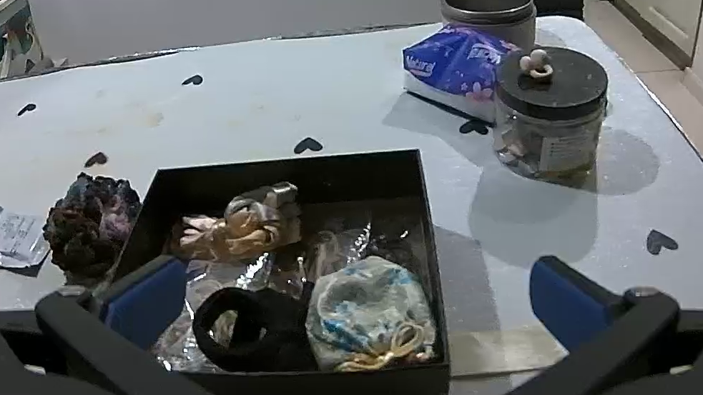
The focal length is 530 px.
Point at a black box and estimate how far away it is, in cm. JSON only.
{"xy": [350, 183], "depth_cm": 38.9}
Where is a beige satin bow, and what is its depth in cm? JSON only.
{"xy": [236, 230], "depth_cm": 35.8}
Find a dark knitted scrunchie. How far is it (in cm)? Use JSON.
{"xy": [89, 222], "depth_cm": 38.1}
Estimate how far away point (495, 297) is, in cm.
34.1
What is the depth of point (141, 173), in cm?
49.9
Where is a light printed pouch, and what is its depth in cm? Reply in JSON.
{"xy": [367, 309], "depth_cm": 27.0}
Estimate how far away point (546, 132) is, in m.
0.407
